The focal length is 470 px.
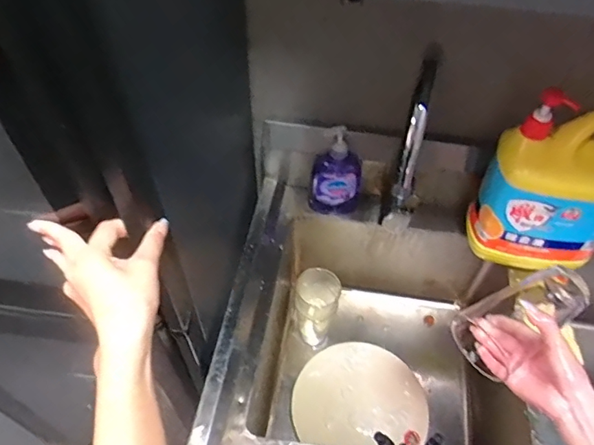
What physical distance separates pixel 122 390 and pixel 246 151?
579 millimetres

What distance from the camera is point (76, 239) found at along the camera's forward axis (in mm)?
416

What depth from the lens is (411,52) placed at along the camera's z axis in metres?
0.738

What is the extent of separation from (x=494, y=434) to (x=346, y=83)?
30.00 inches

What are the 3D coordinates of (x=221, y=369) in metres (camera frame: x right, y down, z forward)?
(-0.117, 0.227, 0.720)

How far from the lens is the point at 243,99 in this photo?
0.832 m

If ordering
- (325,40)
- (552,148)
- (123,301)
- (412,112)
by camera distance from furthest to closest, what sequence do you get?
(325,40)
(552,148)
(412,112)
(123,301)

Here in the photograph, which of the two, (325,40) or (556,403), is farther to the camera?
(325,40)

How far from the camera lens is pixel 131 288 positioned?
1.270 feet

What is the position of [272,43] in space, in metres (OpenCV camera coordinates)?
(-0.043, -0.319, 0.830)

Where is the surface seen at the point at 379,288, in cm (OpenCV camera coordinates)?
(19.6, 15.8, 110.5)

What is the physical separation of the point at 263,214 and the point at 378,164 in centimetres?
25.1

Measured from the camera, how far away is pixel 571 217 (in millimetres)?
723

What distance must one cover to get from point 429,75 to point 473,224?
13.78 inches

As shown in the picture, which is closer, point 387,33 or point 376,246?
point 387,33

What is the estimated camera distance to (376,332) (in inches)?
42.25

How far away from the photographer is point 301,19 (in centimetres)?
78.7

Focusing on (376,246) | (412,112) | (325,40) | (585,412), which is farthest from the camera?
(376,246)

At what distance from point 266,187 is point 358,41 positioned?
339 millimetres

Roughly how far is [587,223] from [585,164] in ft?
0.318

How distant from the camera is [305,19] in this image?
0.784 meters

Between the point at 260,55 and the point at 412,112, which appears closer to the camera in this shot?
the point at 412,112

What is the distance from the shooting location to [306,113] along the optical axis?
91.6 centimetres
